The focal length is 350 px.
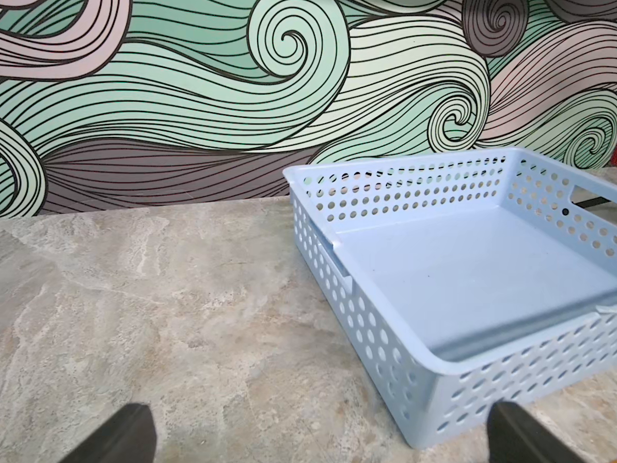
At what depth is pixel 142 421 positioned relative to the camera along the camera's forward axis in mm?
93

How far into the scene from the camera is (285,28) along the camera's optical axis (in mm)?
440

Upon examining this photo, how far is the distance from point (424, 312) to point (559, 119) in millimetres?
556

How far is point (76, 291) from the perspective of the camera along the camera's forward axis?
12.77 inches

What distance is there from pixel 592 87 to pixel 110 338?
32.66 inches

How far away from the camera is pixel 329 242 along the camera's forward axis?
0.256 meters

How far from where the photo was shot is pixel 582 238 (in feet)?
1.291

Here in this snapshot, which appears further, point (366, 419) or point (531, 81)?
point (531, 81)

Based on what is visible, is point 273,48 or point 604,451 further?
point 273,48

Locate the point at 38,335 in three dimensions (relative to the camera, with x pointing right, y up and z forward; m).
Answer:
(-0.212, -0.076, 0.283)

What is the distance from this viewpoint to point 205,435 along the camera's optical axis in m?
0.222

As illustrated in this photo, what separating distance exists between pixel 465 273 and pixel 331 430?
215 mm

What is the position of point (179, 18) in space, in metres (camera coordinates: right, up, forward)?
(-0.149, 0.233, 0.405)

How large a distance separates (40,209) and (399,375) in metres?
0.483

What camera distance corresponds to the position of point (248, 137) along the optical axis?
0.489 m

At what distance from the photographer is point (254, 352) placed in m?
0.274

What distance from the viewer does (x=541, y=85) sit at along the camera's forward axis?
587mm

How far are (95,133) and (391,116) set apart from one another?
408mm

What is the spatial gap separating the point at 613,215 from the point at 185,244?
0.504 metres

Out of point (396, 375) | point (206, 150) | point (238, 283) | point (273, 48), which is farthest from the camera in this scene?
point (206, 150)

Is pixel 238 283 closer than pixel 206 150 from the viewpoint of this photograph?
Yes

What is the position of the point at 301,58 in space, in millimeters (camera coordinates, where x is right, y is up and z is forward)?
(-8, 218, 462)

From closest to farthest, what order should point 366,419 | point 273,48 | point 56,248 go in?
point 366,419, point 56,248, point 273,48
